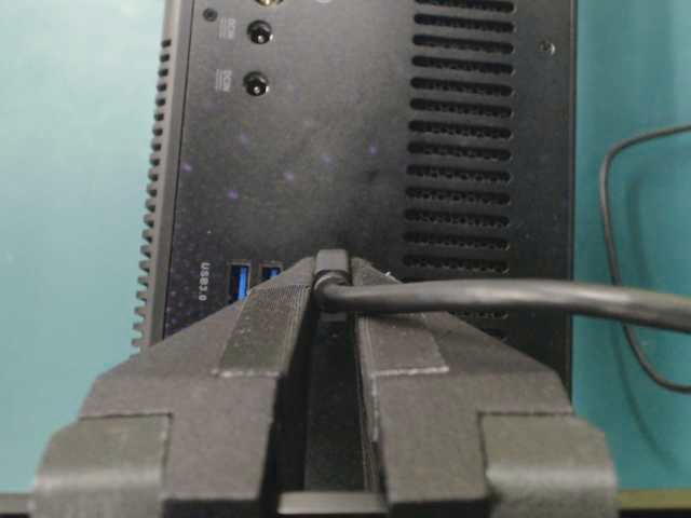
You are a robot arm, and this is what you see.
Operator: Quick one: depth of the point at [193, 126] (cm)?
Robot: The camera is 18.0 cm from the point at [193, 126].
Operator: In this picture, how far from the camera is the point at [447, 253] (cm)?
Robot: It's roughly 18.5 cm from the lens.
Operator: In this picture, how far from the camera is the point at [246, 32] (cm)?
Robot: 18.4 cm.
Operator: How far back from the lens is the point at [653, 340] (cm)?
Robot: Looks like 39.4 cm.
